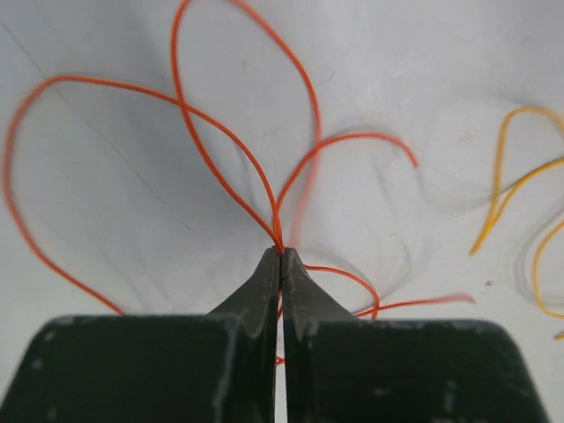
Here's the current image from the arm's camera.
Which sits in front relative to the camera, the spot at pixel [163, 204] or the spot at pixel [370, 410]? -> spot at pixel [370, 410]
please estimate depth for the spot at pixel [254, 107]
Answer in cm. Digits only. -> 14.3
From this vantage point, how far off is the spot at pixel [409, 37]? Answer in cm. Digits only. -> 13.6
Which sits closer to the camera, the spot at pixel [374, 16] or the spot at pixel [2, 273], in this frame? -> spot at pixel [374, 16]
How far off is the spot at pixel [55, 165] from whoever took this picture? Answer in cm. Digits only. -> 14.7
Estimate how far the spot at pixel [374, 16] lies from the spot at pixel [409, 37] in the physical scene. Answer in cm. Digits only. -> 1.7
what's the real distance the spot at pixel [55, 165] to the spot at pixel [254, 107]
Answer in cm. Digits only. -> 8.9
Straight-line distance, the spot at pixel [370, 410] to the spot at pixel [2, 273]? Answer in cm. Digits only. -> 20.0
